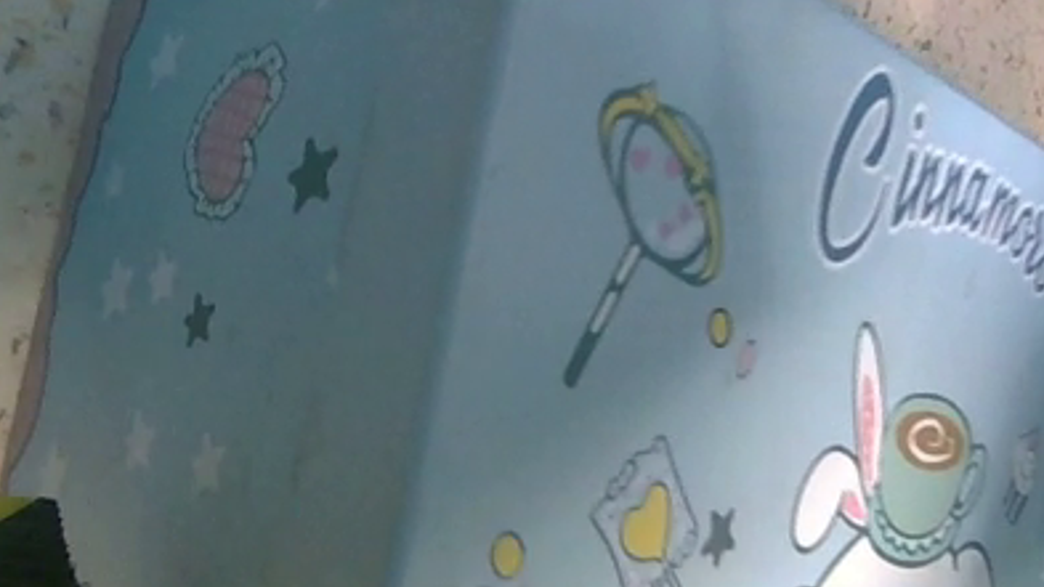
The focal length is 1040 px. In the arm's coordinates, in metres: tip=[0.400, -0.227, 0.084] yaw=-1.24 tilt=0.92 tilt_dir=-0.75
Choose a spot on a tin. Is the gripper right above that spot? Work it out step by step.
Tin: pixel (583, 338)
Where the gripper would land: (569, 556)
Gap right in the picture ≈ -0.004 m
Gap up in the picture ≈ 0.022 m
Picture right, in the arm's axes = (cos(yaw), sin(yaw)) = (cos(-1.24), sin(-1.24)) = (0.325, -0.946)
Picture up, in the arm's axes = (-sin(yaw), cos(yaw)) = (0.946, 0.325)
Move = gap right × picture right + gap up × picture up = -0.004 × (0.325, -0.946) + 0.022 × (0.946, 0.325) = (0.020, 0.011) m
New position = tip + move = (0.400, -0.227) + (0.020, 0.011) = (0.420, -0.216) m
Distance to move = √(0.020² + 0.011²) = 0.023 m
Lined up (within 0.02 m)? 0.023 ≥ 0.02, so no
